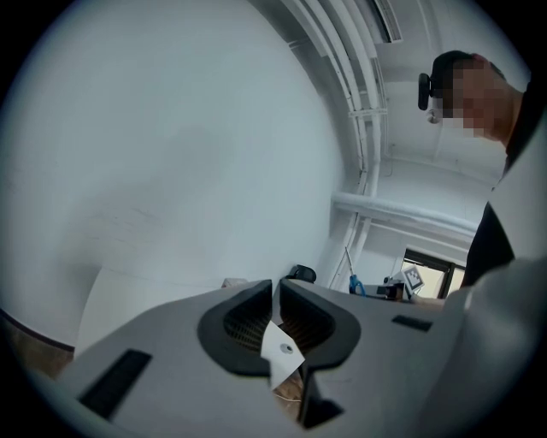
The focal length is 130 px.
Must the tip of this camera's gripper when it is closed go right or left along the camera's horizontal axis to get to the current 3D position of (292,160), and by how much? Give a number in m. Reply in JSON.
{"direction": "right", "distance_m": 0.135}

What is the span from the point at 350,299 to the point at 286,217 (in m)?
0.953

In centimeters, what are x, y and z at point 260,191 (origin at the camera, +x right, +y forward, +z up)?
(-8.2, 77.2, 16.0)

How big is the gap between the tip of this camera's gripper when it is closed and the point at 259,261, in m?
0.848

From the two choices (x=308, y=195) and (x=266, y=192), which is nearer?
(x=266, y=192)

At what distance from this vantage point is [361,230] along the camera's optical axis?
1587 mm

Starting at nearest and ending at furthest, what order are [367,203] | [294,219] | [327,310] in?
[327,310]
[294,219]
[367,203]

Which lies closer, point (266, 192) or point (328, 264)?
point (266, 192)

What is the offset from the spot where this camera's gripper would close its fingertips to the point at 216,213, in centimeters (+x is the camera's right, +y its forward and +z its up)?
(-28.9, 49.5, 7.3)

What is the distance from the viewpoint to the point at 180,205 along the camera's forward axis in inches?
18.79

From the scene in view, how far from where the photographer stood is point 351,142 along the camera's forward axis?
5.842ft

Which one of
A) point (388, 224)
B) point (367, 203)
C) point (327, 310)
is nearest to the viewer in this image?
point (327, 310)

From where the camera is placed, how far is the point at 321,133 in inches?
44.89

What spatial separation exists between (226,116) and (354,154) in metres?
2.185

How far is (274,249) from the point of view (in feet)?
3.298

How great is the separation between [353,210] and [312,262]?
2.940ft

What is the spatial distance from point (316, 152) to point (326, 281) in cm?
157.7

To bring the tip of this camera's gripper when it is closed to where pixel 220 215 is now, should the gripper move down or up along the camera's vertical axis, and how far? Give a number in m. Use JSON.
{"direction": "up", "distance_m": 0.065}

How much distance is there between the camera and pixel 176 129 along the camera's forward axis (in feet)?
1.253

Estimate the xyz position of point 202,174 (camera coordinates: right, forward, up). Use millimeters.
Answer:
(-316, 513, 188)

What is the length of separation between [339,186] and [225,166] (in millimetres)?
1734

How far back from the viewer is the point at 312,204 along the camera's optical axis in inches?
50.59

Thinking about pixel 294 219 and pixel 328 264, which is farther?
pixel 328 264

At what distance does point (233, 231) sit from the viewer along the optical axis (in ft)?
2.301

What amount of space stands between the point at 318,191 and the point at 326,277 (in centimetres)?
116.9

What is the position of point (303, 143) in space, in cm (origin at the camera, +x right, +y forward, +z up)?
(24.9, 96.9, 61.5)

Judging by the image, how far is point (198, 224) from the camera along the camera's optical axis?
0.552 meters
